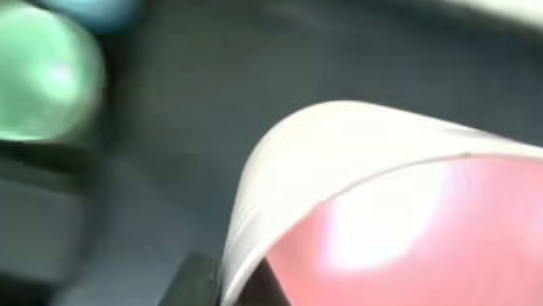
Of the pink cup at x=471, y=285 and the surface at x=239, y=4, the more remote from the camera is the surface at x=239, y=4.
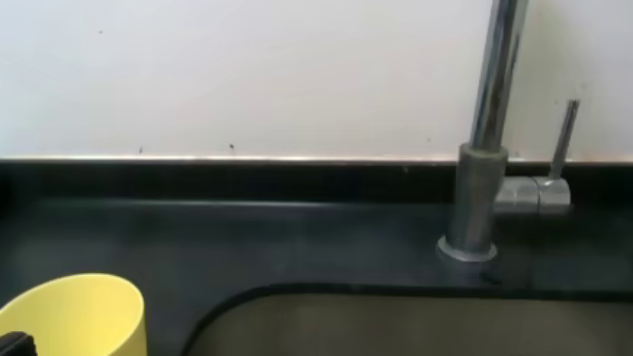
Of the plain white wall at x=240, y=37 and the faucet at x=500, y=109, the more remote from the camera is the plain white wall.
